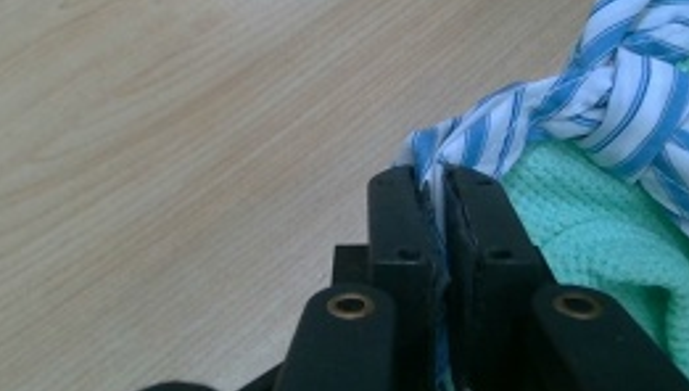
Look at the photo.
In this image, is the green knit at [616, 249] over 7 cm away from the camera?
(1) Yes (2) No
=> (1)
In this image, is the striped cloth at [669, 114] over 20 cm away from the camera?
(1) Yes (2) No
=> (2)
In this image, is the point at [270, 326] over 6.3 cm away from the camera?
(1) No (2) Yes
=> (2)
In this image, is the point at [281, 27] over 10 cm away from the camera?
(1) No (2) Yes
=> (2)
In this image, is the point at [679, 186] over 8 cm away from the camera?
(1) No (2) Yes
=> (2)
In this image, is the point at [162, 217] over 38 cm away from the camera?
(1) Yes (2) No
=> (2)
